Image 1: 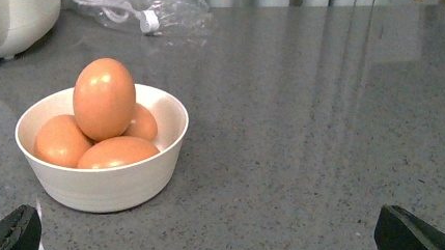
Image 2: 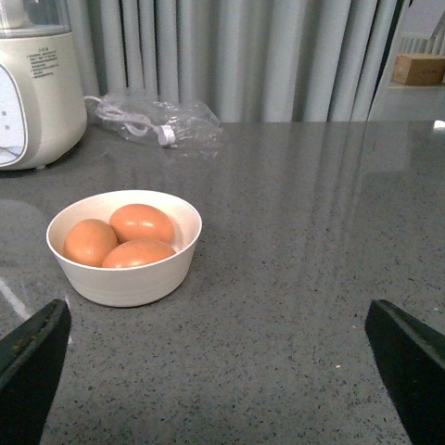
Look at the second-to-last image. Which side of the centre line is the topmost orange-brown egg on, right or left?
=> left
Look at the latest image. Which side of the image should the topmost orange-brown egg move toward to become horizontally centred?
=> right
